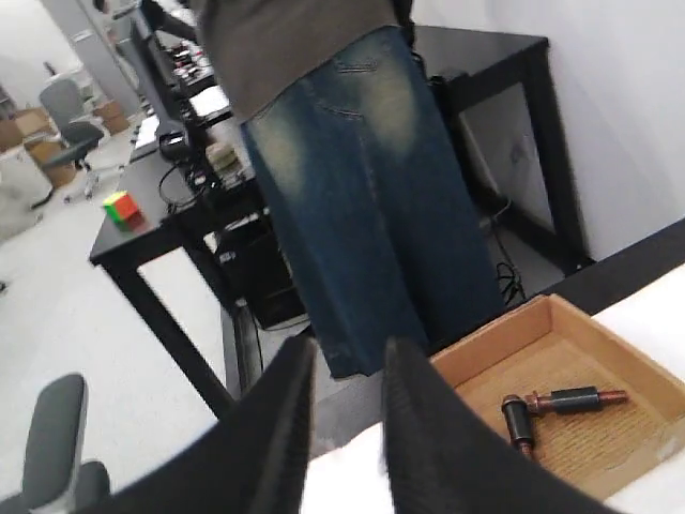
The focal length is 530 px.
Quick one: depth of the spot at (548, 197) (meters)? 1.49 m.
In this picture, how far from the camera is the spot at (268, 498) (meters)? 0.06 m.
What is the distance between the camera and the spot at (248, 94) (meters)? 0.94 m.
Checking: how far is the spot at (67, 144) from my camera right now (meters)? 4.52 m.
